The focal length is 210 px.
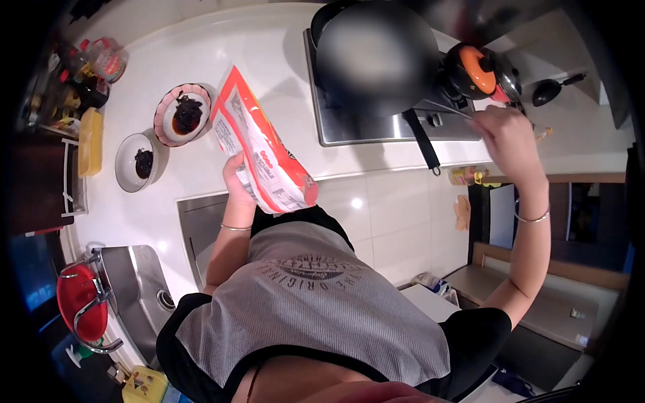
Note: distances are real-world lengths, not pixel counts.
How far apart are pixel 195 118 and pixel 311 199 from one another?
1.318ft

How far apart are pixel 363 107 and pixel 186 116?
0.574 metres

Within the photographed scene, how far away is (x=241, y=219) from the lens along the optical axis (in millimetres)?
356

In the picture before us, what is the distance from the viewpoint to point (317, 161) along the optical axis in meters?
0.531

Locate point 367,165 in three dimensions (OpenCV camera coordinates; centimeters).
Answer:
(11.7, -8.1, 56.7)

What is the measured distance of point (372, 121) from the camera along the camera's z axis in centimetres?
71.2

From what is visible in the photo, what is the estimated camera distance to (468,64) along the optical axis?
1.498 feet

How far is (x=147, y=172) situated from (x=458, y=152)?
1030mm

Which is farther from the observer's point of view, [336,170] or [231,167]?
[336,170]

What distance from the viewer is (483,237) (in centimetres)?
187.0

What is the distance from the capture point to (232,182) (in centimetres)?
33.1

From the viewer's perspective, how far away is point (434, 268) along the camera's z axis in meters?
1.679

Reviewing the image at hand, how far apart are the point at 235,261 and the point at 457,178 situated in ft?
6.284

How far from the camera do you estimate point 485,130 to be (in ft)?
0.640

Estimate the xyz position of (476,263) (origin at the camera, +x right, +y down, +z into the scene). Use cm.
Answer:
(171.8, 78.6, 179.1)

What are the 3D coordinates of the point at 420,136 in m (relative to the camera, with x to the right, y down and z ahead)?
(0.207, -0.126, 0.403)

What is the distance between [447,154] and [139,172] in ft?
3.258

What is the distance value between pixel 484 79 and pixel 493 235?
2.486m

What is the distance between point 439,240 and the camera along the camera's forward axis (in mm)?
1661
